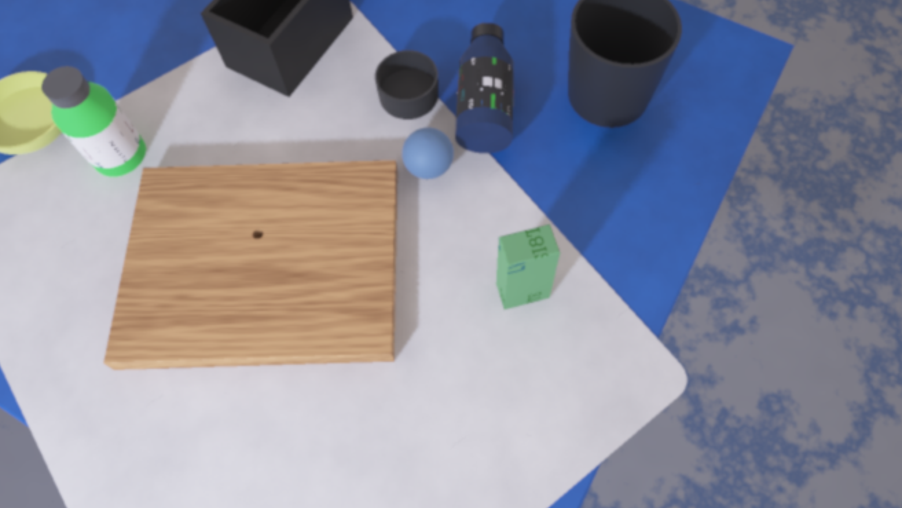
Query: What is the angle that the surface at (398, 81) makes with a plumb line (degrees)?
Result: 89 deg
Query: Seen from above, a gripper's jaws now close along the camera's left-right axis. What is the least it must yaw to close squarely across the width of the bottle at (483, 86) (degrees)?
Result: 7 deg
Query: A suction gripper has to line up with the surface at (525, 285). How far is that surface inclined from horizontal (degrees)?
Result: 90 deg
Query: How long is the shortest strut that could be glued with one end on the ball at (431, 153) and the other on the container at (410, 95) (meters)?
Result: 0.03 m
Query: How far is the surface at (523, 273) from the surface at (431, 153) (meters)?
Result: 0.14 m
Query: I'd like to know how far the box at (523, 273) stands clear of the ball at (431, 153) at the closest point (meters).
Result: 0.10 m
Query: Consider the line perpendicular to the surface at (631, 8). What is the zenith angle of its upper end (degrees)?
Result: 86 deg
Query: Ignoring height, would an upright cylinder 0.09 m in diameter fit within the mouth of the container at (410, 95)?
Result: no
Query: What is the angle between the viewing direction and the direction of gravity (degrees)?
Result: 24 deg
